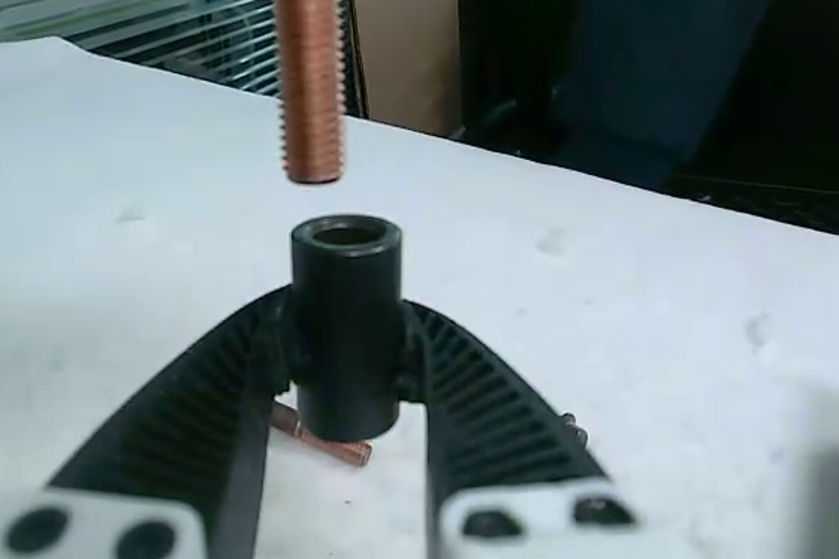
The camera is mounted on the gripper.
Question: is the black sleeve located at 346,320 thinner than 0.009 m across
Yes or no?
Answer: no

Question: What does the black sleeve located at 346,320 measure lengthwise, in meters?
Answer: 0.042 m

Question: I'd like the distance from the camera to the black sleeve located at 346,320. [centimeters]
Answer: 11.8 cm

